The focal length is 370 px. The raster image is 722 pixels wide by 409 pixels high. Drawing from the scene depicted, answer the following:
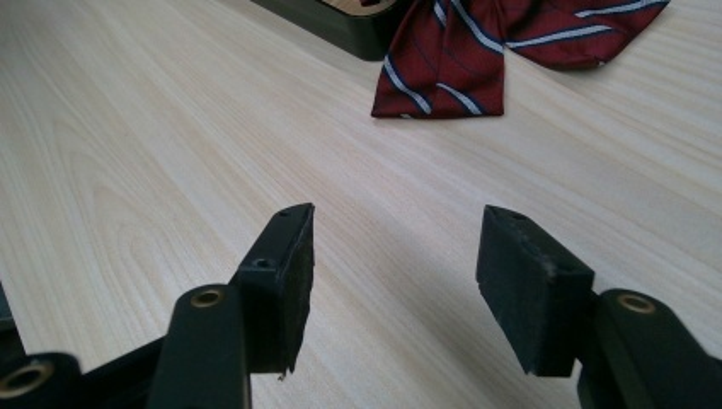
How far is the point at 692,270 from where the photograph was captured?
0.428 feet

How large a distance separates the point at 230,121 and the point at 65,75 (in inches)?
6.66

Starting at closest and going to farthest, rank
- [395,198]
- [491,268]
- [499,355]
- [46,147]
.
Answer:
[491,268] → [499,355] → [395,198] → [46,147]

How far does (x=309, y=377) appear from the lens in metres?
0.15

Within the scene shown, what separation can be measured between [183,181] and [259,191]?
5.0cm

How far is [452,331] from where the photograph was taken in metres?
0.14

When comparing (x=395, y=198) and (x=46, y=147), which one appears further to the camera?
(x=46, y=147)

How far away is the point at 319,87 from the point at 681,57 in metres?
0.17

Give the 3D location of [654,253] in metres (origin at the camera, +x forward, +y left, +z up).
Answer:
(0.135, -0.109, -0.018)

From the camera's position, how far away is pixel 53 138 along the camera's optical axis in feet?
0.82

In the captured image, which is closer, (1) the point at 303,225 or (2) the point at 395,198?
(1) the point at 303,225

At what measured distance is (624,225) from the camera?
0.466ft

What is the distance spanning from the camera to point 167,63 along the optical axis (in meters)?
0.25

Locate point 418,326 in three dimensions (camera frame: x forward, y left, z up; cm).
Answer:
(14.5, -2.3, -4.8)

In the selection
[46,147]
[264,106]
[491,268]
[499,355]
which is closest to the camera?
[491,268]

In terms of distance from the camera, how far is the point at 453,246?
15.5cm

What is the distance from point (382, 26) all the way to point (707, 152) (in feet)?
0.50

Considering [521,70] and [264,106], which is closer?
[521,70]

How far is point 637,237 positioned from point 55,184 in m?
0.31

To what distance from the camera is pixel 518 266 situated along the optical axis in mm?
79

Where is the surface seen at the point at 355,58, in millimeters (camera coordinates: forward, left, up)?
(214, 3, 84)

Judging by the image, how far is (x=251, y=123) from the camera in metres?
0.21

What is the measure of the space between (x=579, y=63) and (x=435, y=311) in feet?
0.43
